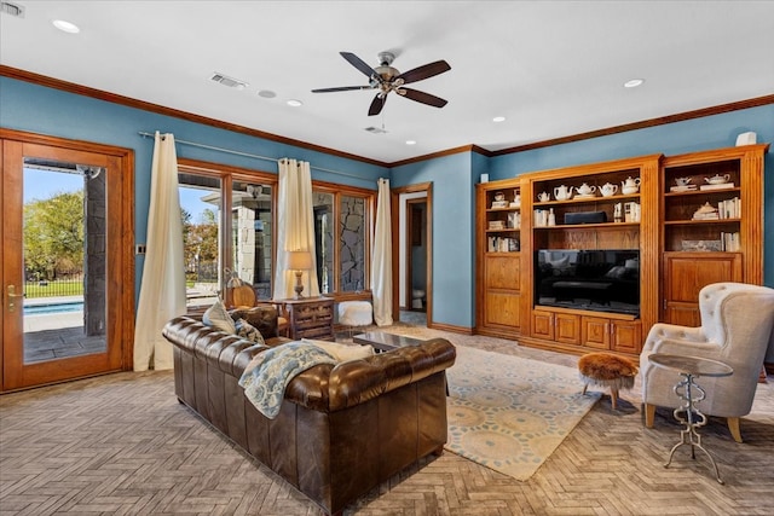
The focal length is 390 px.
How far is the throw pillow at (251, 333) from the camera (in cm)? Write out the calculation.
Opposite edges: (234, 323), (265, 343)
Real span ~ 30.2 cm
Span in the image = sqrt((265 - 234)**2 + (343 - 323)**2) = 37 px
Depth = focal length * real span / span in the image = 390 * 30.2 / 37 = 318.3 cm
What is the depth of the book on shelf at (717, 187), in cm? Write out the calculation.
Opposite edges: (699, 188), (734, 185)
Real span ~ 38.5 cm
Span in the image = sqrt((734 - 699)**2 + (188 - 185)**2) = 35 px
Depth = focal length * real span / span in the image = 390 * 38.5 / 35 = 429.0 cm
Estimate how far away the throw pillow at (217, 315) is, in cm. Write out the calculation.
Opposite edges: (215, 301), (235, 334)
Real span ~ 30.3 cm
Span in the image = sqrt((235 - 215)**2 + (334 - 301)**2) = 39 px
Depth = focal length * real span / span in the image = 390 * 30.3 / 39 = 303.0 cm
